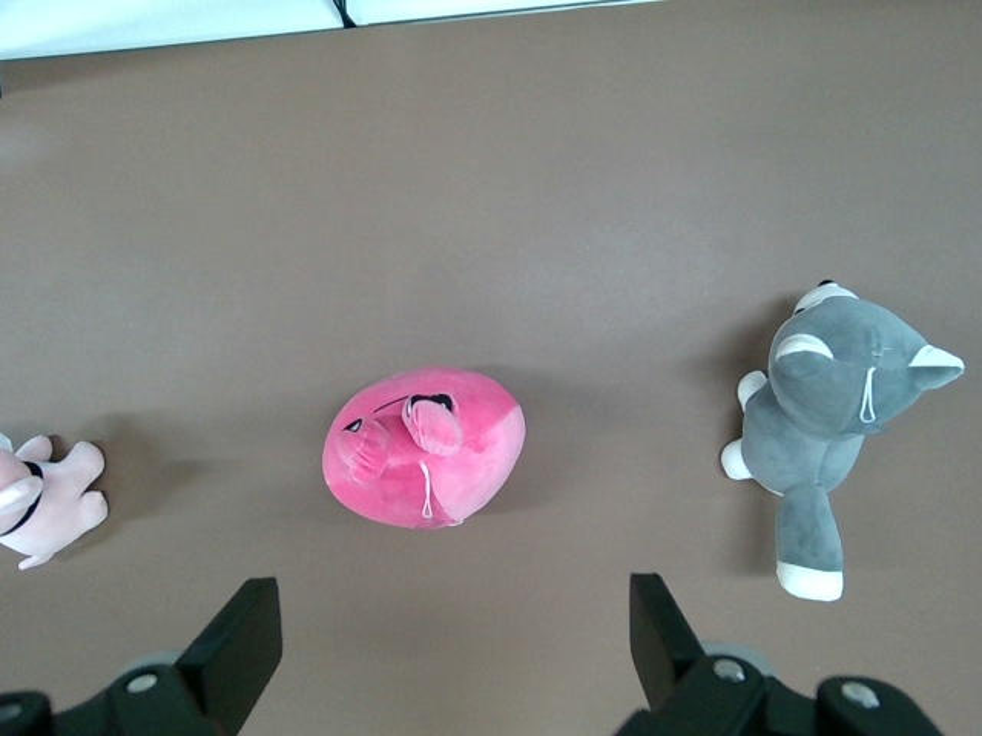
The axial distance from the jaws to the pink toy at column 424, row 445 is 0.291 m.
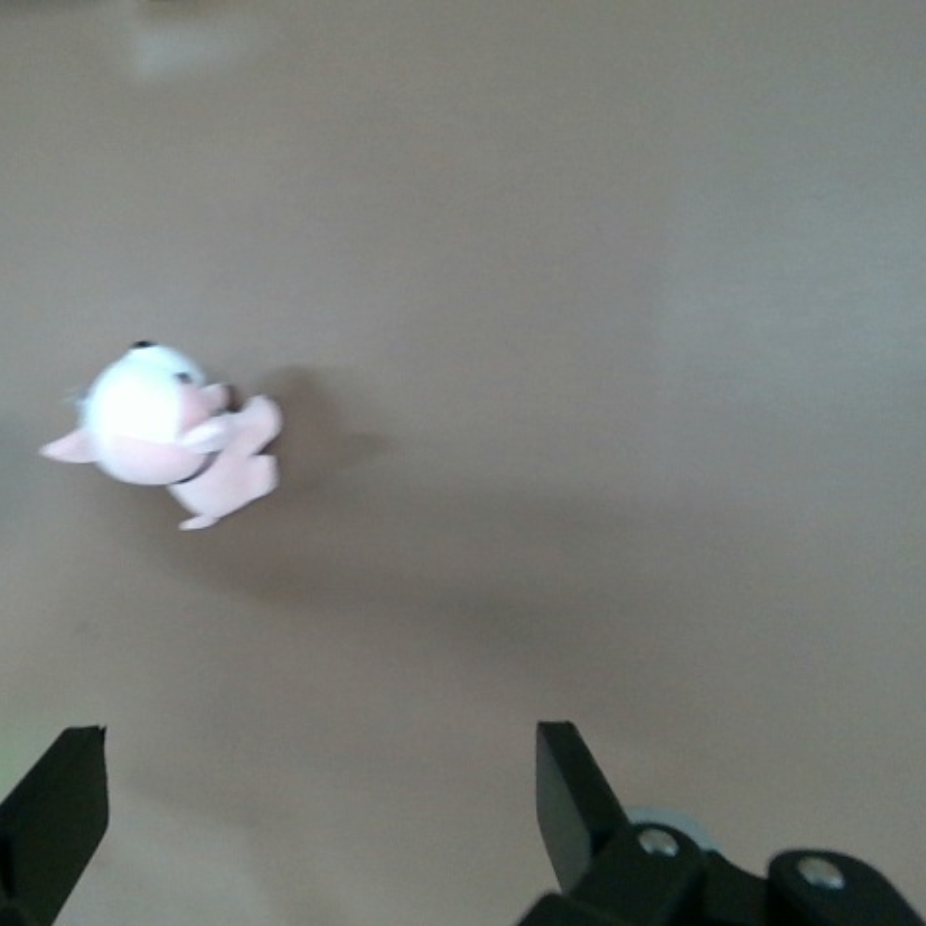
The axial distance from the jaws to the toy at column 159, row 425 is 0.420 m.
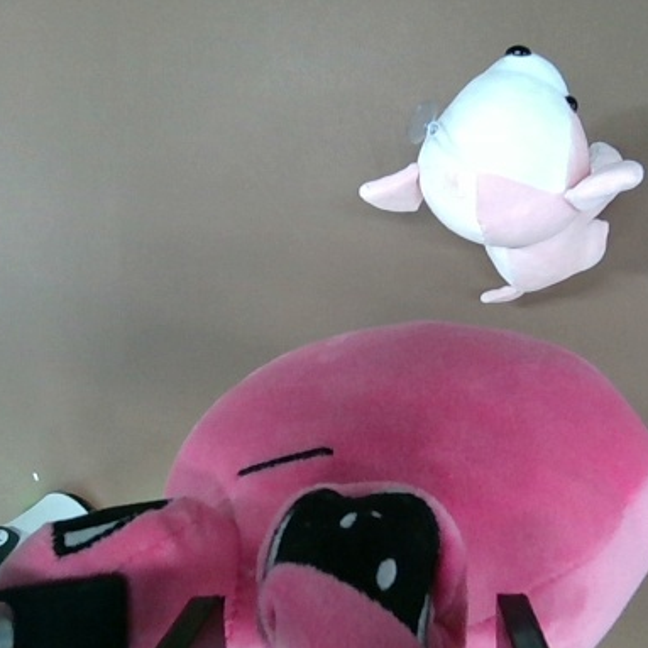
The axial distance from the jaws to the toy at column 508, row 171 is 0.225 m.
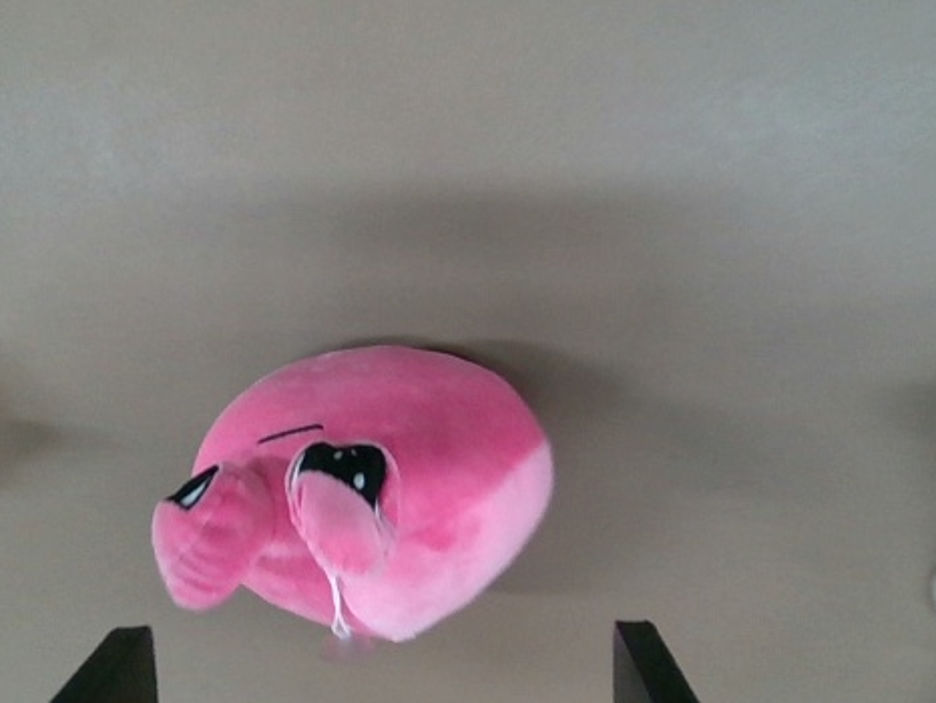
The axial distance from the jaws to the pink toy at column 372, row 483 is 0.139 m.
